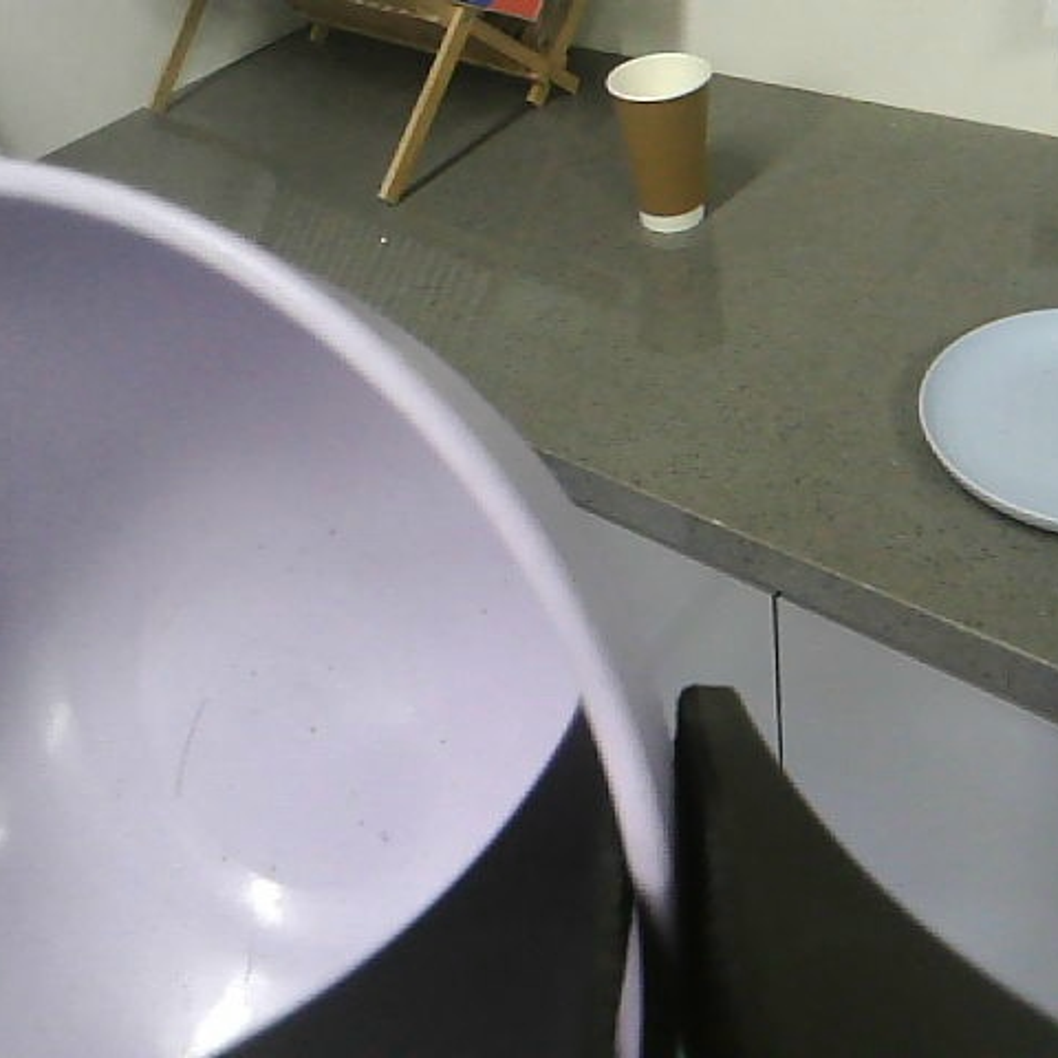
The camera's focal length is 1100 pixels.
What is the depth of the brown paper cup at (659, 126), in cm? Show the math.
Real size ≈ 14.9 cm
Edge pixels: (659, 54), (659, 230)
Apparent size = 230 - 54 = 176 px
Depth = focal length * real size / apparent size = 1100 * 14.9 / 176 = 93.1 cm
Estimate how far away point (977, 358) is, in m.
0.795
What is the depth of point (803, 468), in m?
0.762
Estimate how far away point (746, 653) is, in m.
0.808
